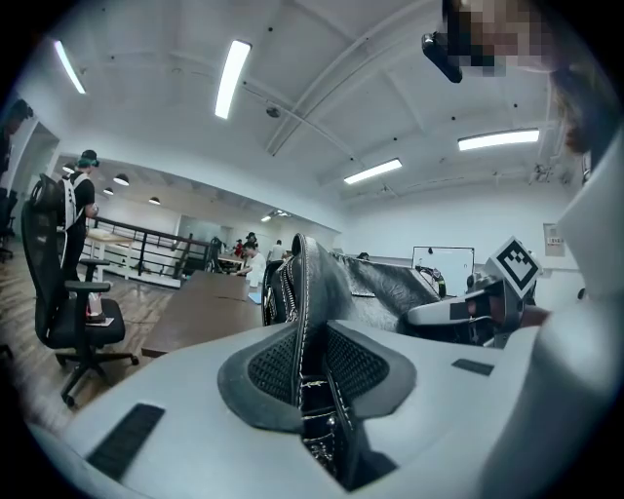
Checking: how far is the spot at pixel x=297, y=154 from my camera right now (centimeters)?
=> 318
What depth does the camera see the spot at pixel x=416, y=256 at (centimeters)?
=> 274
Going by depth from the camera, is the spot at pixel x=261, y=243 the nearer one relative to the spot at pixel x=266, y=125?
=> no
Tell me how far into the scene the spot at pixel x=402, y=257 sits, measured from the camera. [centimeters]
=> 319
